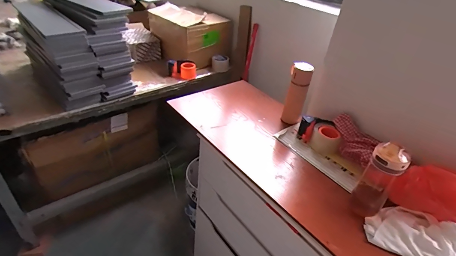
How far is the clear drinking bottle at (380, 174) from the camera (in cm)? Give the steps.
Opposite edges: (399, 145), (355, 213)
True span ≈ 19.4 cm
Span in the image = √((399 − 355)² + (213 − 145)²) = 81 px
Focal length ≈ 270 px
Depth = focal length × true span ÷ span in the image = 270 × 19.4 ÷ 81 = 64.7 cm
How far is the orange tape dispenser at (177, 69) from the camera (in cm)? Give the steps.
Opposite edges: (168, 69), (195, 69)
True span ≈ 13.7 cm
Span in the image = 195 − 168 = 27 px
Depth = focal length × true span ÷ span in the image = 270 × 13.7 ÷ 27 = 137.0 cm
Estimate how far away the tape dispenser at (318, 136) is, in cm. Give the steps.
Opposite edges: (300, 137), (341, 137)
True span ≈ 13.8 cm
Span in the image = 341 − 300 = 41 px
Depth = focal length × true span ÷ span in the image = 270 × 13.8 ÷ 41 = 90.9 cm
